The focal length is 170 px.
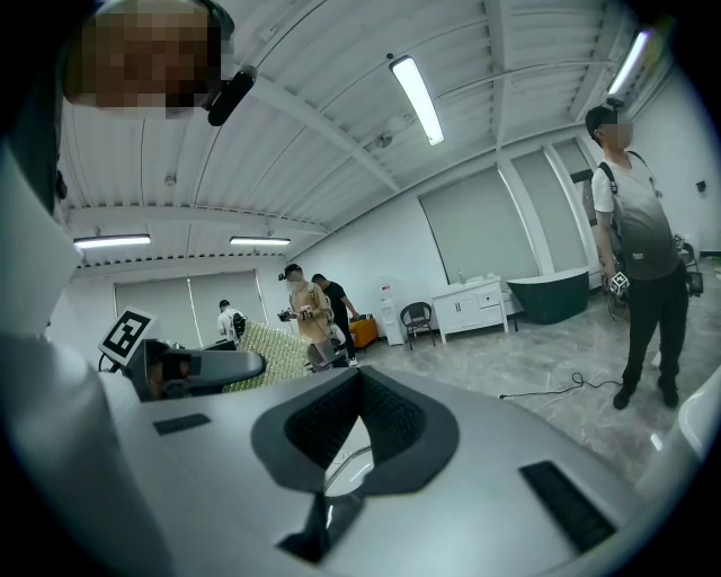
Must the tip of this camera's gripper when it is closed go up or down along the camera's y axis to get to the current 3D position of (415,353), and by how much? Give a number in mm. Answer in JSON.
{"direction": "down", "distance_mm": 1011}

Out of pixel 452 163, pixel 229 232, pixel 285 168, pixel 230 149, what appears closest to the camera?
pixel 230 149

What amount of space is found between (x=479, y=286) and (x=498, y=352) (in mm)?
911

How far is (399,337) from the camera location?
9.864 feet

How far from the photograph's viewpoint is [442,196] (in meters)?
2.75

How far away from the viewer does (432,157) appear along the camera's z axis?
2304 mm

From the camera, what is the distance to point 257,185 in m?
1.98

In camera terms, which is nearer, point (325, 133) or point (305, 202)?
point (325, 133)

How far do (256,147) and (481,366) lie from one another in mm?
3457

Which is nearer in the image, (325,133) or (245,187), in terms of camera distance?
(325,133)

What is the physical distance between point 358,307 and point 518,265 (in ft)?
10.61

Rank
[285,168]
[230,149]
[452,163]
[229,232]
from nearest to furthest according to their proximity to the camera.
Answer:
[230,149] → [285,168] → [452,163] → [229,232]

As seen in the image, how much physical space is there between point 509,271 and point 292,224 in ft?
13.26

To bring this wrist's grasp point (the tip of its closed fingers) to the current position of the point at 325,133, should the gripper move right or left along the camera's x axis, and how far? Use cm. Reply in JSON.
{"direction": "left", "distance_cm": 34.4}

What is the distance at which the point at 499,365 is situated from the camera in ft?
4.52

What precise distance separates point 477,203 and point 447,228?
0.69 metres

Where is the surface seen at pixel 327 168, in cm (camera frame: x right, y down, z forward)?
(-47.6, -167.3, 214.3)

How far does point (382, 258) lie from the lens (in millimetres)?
3461

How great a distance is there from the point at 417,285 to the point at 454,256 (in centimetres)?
86.5

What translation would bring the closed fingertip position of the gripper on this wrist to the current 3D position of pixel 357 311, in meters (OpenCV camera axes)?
(-0.056, 0.564, 3.766)

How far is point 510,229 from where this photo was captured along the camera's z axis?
2.21 metres

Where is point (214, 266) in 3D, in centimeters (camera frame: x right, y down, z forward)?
(-367.7, -46.2, 350.5)

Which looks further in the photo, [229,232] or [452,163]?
[229,232]

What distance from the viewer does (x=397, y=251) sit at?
3291mm

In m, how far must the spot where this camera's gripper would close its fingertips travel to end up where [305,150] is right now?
2.43

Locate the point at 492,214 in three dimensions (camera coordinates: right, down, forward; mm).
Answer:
(2246, -1191, 2334)

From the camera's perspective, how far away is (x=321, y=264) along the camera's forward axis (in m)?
4.33
